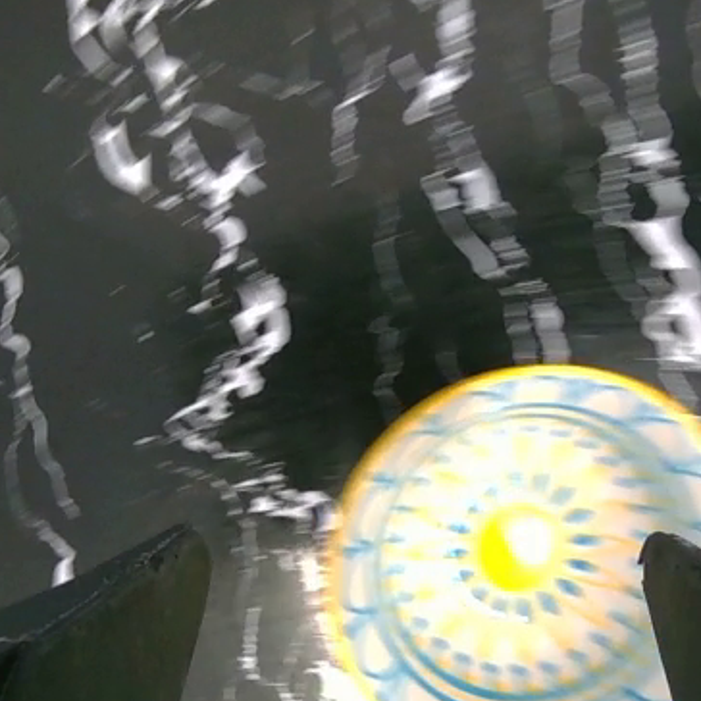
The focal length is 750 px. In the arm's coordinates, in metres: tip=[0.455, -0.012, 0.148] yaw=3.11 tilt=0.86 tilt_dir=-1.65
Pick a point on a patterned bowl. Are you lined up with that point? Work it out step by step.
Patterned bowl: at (488, 611)
Going straight down, the gripper lands at: (415, 503)
Offset right in the picture ≈ 0.025 m
Offset up in the picture ≈ -0.038 m
Picture right, in the arm's axes = (cos(yaw), sin(yaw)) = (cos(3.11), sin(3.11)) = (-1.000, 0.032)
Picture up, in the arm's axes = (-sin(yaw), cos(yaw)) = (-0.032, -1.000)
Move = offset right × picture right + offset up × picture up = 0.025 × (-1.000, 0.032) + (-0.038) × (-0.032, -1.000) = (-0.024, 0.039) m
Target = tip + move = (0.455, -0.012) + (-0.024, 0.039) = (0.431, 0.027) m
Distance to move = √((-0.024)² + 0.039²) = 0.046 m
Lined up (within 0.02 m)? 0.046 ≥ 0.02, so no
